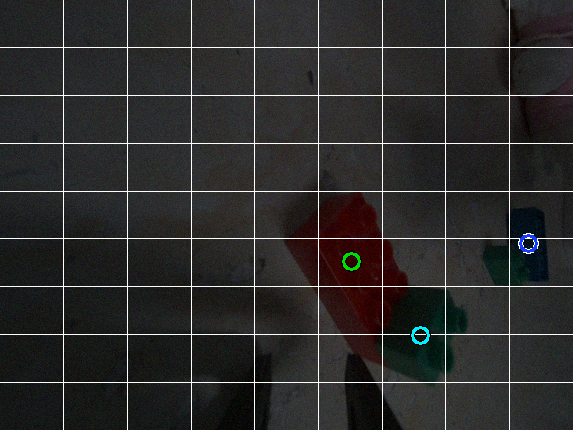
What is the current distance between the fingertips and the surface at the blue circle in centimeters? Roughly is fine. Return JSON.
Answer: {"estimate_cm": 24}
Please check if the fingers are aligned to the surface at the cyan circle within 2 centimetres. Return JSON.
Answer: {"estimate": false}
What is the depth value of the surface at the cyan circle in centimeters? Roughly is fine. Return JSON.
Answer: {"estimate_cm": 9}
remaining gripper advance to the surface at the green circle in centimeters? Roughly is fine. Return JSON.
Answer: {"estimate_cm": 2}
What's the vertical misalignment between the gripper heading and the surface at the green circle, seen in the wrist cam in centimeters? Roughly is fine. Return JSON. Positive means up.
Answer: {"up_cm": 3}
